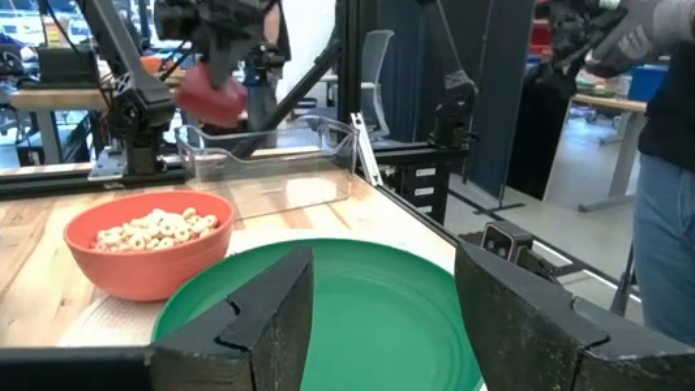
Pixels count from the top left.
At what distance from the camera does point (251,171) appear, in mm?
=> about 607mm
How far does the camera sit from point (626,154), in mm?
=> about 3012mm
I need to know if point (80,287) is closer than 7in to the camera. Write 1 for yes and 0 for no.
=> 0
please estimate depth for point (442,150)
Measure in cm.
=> about 89.8cm
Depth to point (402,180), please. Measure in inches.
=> about 34.6in
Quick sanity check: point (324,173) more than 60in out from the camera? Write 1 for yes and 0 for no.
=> 0
